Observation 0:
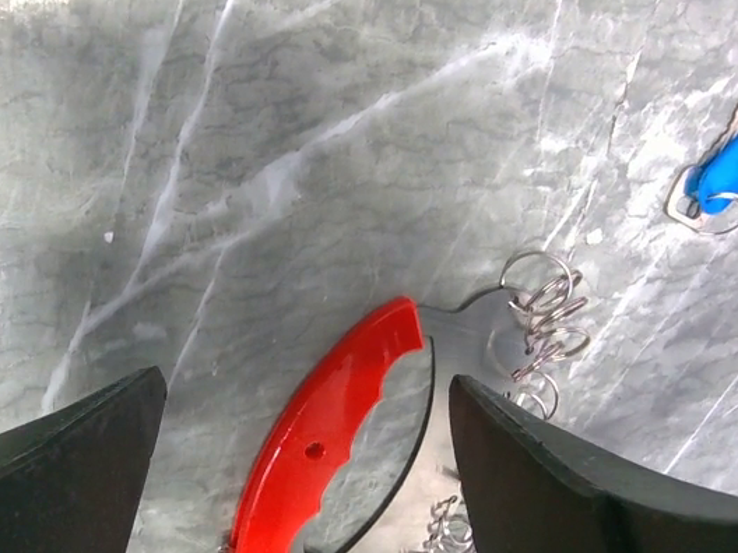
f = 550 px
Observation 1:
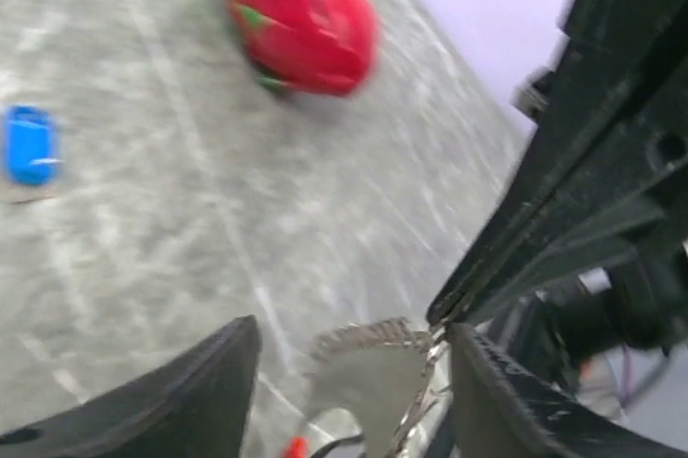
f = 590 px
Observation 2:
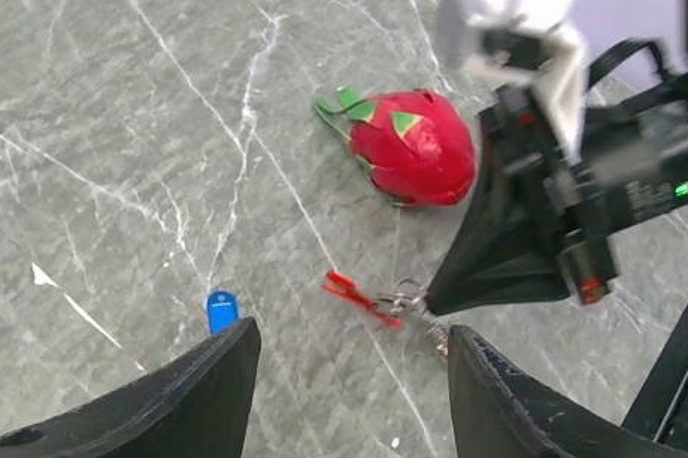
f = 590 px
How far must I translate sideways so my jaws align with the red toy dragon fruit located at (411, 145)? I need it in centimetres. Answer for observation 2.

3.1 centimetres right.

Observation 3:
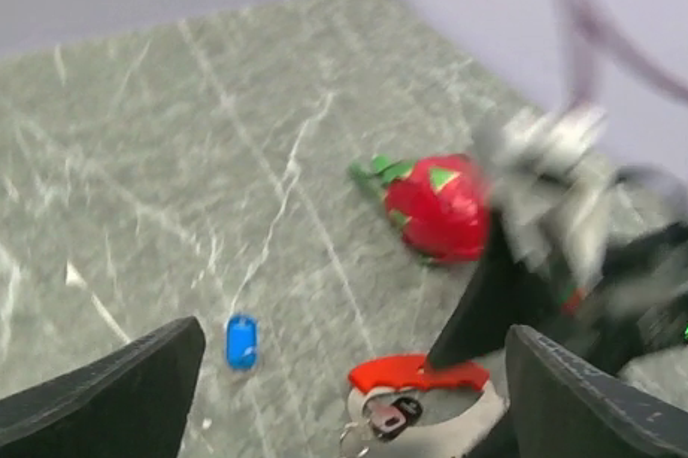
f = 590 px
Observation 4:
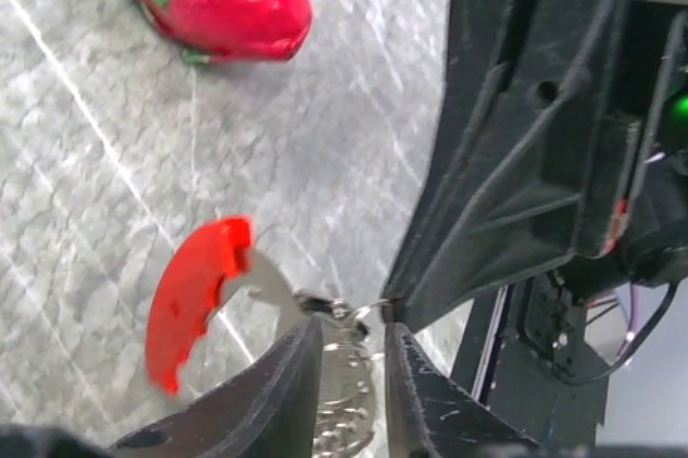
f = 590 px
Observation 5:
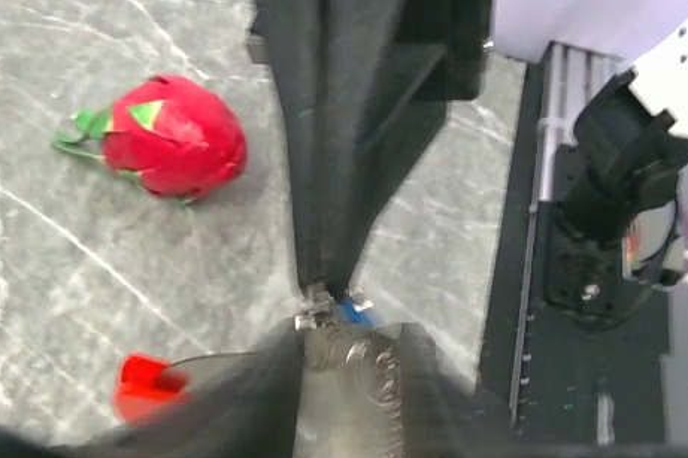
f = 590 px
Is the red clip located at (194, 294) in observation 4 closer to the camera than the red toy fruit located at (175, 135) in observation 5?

Yes.

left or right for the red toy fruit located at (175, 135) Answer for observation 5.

Left.

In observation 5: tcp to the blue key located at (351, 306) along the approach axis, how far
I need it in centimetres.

Around 0.6 centimetres.

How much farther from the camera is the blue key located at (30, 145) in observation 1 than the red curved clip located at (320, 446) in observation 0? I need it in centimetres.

10.6 centimetres.

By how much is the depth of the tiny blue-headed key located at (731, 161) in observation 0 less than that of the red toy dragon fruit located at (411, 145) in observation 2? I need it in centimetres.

26.6 centimetres.

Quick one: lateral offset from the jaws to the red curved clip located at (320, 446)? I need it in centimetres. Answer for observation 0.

0.4 centimetres right.

